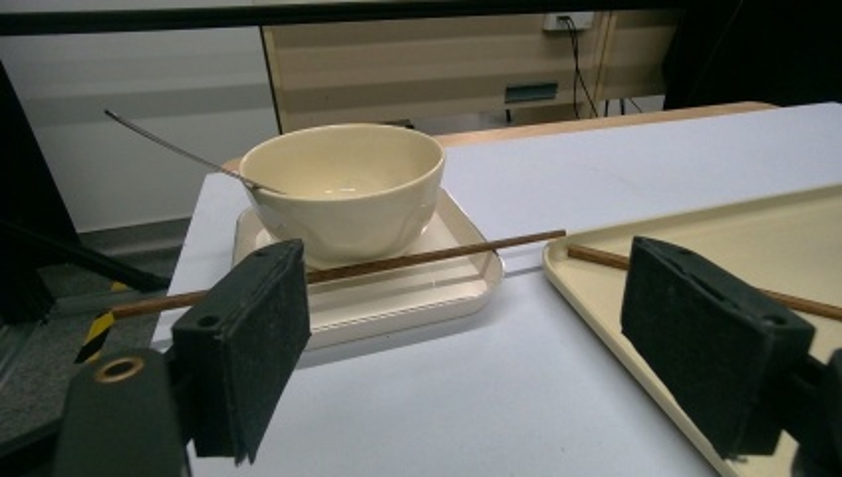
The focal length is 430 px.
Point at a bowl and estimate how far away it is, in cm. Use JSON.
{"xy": [354, 173], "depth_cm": 31.3}
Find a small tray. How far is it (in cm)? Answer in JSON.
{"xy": [463, 285], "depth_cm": 25.8}
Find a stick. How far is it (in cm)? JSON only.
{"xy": [580, 253], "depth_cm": 27.4}
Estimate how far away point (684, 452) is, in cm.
16.9
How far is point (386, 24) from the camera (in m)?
1.325
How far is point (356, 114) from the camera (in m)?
1.454
